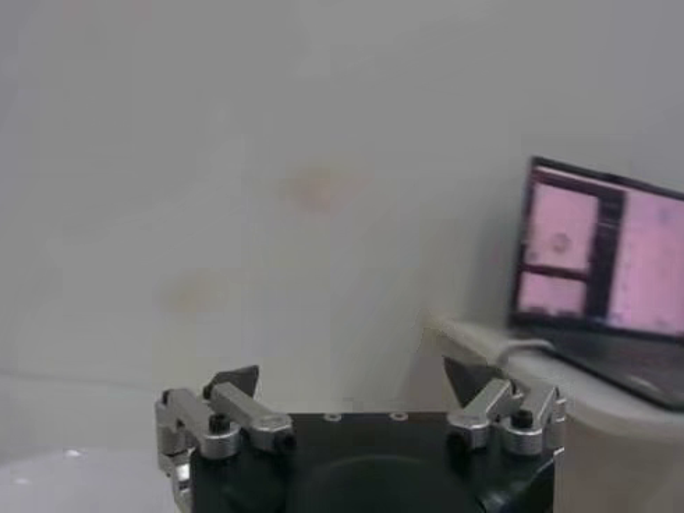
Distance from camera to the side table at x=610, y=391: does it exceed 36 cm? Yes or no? Yes
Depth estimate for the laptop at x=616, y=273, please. As far as I can tell, the laptop at x=616, y=273 is 71.7 cm from the camera.
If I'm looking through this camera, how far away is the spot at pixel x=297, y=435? Seen from the camera, the spot at pixel x=297, y=435 lies at a depth of 15.5 cm.
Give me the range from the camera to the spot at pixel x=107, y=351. The distance from the camera to the spot at pixel x=107, y=351 is 62.7 cm.
